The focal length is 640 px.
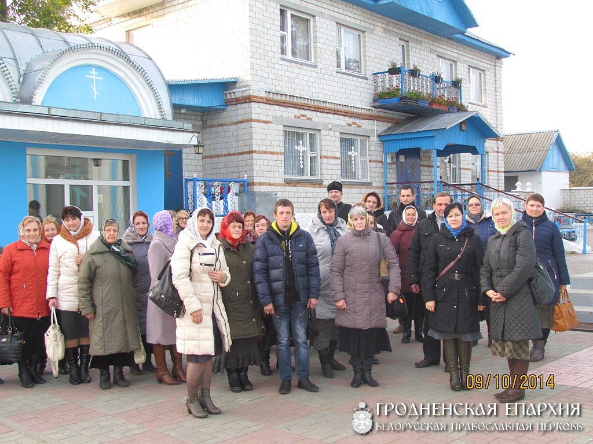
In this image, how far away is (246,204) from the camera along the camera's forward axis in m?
15.1

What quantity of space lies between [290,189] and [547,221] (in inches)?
358

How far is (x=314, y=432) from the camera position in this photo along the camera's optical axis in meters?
5.12

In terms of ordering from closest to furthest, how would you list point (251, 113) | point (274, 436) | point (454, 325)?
point (274, 436) < point (454, 325) < point (251, 113)

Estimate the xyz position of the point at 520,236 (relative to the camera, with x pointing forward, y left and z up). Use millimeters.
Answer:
(5836, -2057, -135)

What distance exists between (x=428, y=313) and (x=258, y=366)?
2.08 m

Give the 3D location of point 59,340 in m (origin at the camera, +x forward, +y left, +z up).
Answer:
(6.69, 2.49, -1.24)

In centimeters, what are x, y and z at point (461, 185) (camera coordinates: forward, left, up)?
(2120, -549, 122)

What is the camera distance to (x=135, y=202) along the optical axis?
12047 mm

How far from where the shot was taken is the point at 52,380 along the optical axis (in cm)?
709

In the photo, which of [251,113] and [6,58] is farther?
[251,113]

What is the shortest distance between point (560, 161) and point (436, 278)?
118ft

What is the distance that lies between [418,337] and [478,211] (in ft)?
6.31

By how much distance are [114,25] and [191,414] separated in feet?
51.9

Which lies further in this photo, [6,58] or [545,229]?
[6,58]

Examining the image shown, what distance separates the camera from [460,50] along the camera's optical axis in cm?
2220

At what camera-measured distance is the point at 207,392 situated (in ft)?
18.7

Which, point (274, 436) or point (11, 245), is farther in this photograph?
point (11, 245)

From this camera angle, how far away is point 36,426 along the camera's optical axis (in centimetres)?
542

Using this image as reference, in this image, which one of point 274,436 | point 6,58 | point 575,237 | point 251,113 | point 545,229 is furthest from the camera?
point 575,237

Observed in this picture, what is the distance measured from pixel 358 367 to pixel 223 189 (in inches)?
344

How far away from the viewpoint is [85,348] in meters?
6.98

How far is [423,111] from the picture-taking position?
19266mm
